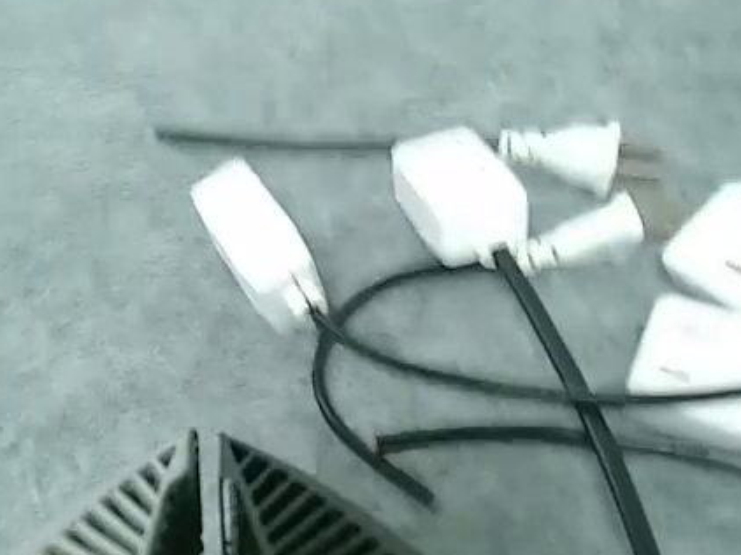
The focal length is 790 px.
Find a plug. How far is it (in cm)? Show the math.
Pixel: (258, 243)
Endpoints: (229, 267), (293, 224)
Size in the image = √((293 − 229)² + (267 − 224)²) = 77 px
True size ≈ 2.4 cm
Distance from the camera = focal length × true size ÷ size in the image = 790 × 2.4 ÷ 77 = 24.6 cm
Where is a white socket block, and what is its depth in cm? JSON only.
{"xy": [699, 345], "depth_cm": 21.3}
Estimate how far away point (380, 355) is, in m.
0.243
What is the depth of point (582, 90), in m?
0.325
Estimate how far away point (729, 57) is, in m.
0.332
